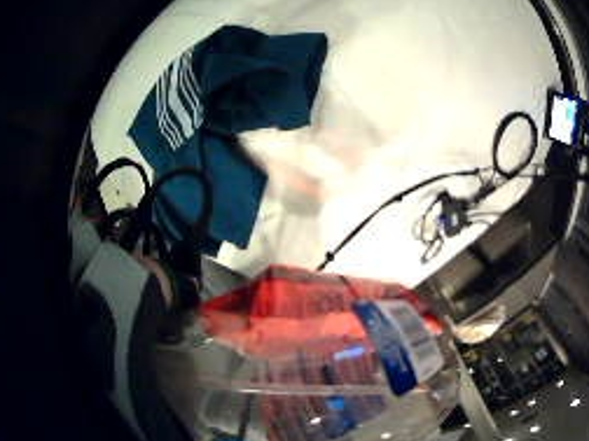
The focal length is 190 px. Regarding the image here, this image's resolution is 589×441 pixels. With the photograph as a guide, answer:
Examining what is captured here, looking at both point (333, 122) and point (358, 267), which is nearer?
point (333, 122)

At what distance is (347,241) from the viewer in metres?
0.350

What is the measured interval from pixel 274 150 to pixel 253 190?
0.066m

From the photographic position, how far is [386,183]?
0.280 metres

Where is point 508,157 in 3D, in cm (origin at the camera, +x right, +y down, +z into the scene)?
(40.0, -13.9, 19.0)

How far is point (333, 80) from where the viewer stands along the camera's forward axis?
0.704ft

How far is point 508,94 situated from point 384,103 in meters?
0.256

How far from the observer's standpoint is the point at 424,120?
21.4 centimetres

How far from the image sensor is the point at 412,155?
247mm

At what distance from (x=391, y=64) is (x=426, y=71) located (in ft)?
0.181

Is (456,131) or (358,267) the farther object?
(358,267)

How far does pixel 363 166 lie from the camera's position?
273mm

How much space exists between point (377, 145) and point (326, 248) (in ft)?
0.699

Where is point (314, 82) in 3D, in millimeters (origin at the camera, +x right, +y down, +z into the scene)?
(8, -165, 196)

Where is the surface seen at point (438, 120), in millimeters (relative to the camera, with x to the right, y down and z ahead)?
(203, -162, 207)

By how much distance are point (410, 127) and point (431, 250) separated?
286 millimetres

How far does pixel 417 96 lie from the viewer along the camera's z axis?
0.650 feet

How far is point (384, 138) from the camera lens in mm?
244

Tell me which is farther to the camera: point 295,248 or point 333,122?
point 295,248

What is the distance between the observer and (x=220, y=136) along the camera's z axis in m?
0.264

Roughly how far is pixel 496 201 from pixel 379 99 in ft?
1.169
